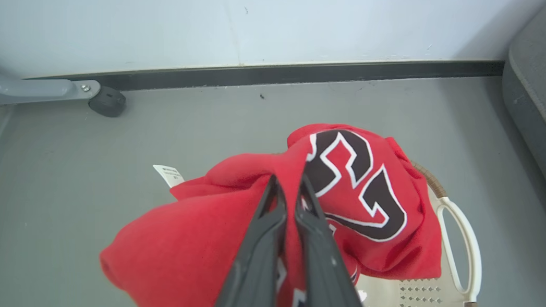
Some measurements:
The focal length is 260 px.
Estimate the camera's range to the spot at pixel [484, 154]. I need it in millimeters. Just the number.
496
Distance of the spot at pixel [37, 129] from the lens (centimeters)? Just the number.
52.2
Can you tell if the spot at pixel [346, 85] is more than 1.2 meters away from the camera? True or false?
false
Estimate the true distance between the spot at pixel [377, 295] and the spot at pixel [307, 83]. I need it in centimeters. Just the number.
44.1
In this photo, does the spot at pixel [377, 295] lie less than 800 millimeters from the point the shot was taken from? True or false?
true
